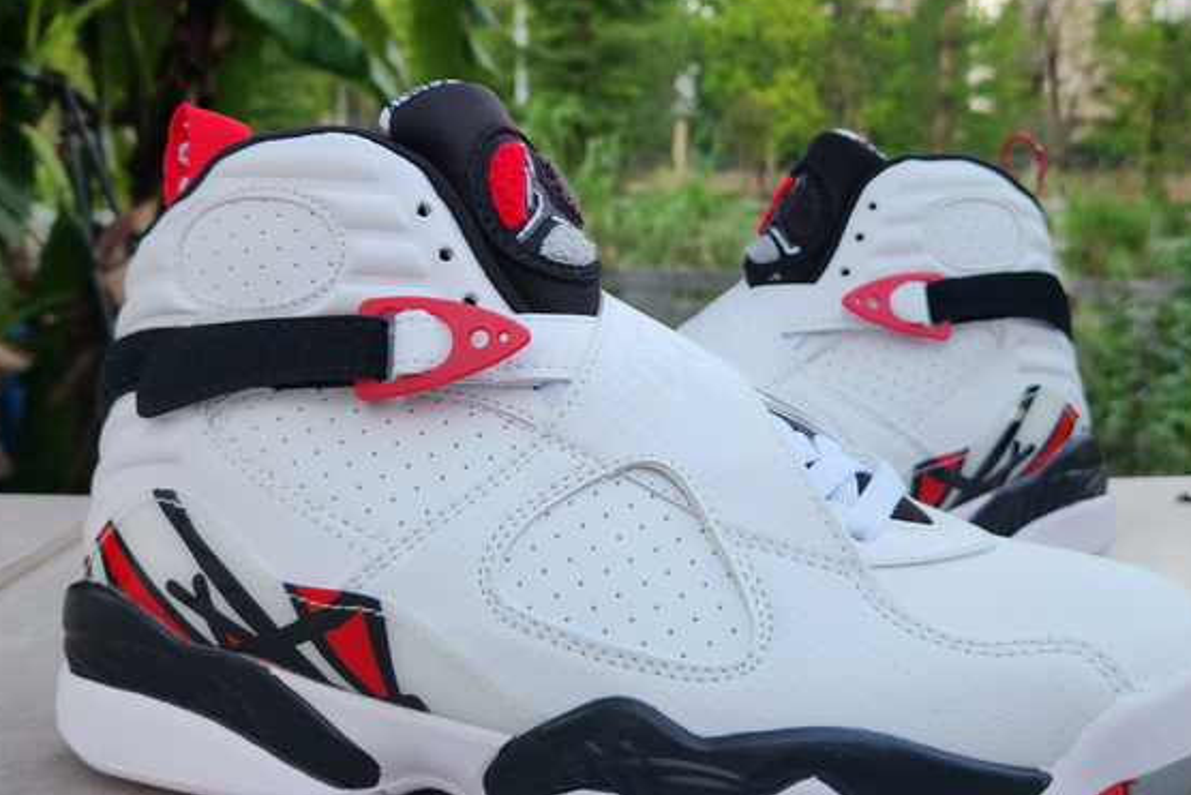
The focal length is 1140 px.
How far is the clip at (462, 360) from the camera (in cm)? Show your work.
Edges: (353, 389), (530, 334)
Real size ~ 4.2 cm
Size in pixels = sqrt((530 - 353)**2 + (389 - 334)**2) = 185 px
Depth = focal length * real size / size in pixels = 1140 * 4.2 / 185 = 25.9 cm
